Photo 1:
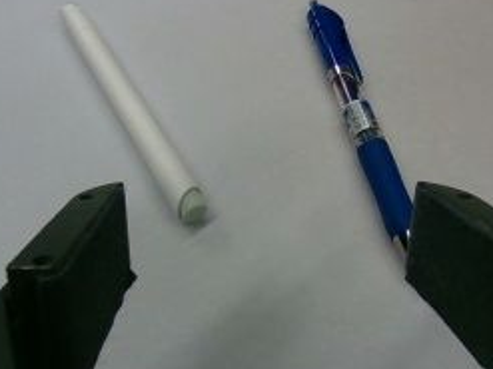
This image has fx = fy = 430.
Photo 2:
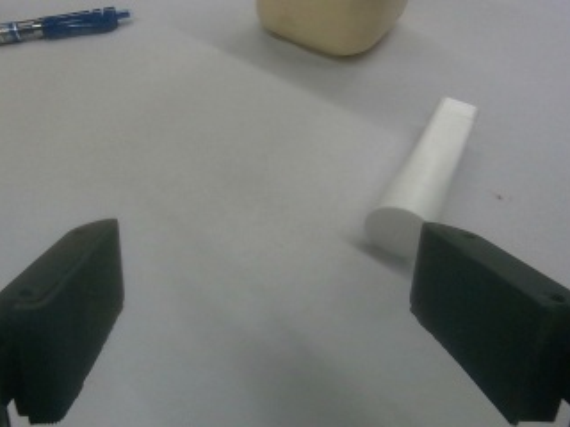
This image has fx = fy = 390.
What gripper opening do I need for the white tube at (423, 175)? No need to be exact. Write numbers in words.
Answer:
two centimetres
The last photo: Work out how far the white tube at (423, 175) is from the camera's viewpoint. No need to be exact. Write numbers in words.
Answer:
sixteen centimetres
